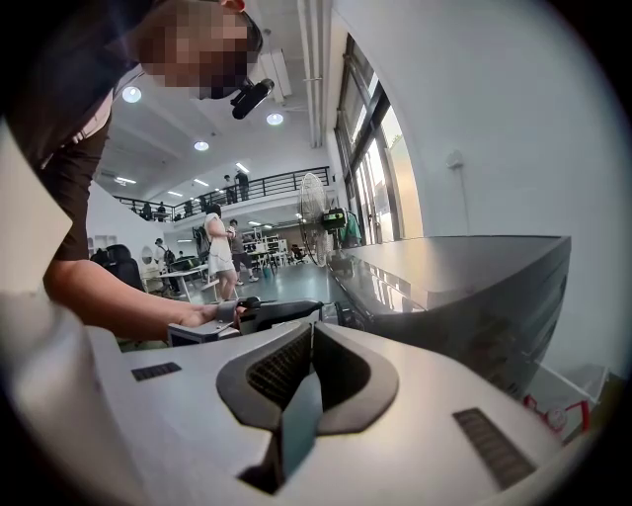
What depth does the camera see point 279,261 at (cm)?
Estimated at 624.5 cm.
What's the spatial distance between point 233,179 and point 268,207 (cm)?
Roughly 208.0 cm in a straight line.
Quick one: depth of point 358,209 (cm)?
About 358.2 cm.
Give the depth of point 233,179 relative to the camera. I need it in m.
5.589 m or so.
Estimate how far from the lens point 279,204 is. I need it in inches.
Maybe 226.4 in.
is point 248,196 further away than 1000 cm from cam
No.
